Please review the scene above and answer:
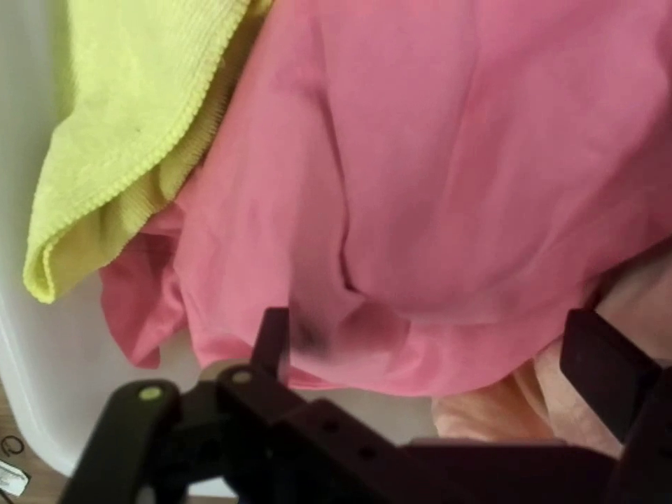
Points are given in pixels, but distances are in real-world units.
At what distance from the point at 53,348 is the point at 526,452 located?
0.637 feet

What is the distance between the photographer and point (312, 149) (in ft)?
0.49

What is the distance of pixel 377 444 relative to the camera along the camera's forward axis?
0.284ft

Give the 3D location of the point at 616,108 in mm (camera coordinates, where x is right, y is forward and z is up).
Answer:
(76, 141, 39)

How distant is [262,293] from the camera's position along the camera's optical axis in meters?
0.17

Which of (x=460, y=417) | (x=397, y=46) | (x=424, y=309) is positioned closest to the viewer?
(x=397, y=46)

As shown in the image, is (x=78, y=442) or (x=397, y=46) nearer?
(x=397, y=46)

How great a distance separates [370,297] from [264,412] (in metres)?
0.07

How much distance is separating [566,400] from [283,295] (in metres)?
0.10

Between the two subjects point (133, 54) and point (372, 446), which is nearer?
point (372, 446)

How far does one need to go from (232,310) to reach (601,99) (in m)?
0.13

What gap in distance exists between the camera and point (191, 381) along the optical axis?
0.27 meters

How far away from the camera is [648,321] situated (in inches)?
5.91

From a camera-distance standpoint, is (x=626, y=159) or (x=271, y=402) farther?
(x=626, y=159)

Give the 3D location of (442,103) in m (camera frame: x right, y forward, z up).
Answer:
(0.029, 0.142, 0.041)

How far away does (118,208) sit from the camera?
0.659 ft

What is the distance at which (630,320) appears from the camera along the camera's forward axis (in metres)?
0.15

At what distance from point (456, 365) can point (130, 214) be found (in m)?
0.14

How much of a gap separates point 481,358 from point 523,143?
0.07 meters

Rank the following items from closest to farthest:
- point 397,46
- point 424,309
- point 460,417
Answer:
point 397,46 < point 424,309 < point 460,417

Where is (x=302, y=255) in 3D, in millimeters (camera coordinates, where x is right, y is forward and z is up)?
(-10, 158, -1)

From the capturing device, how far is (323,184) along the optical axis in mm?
152

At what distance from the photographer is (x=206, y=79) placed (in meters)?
0.17
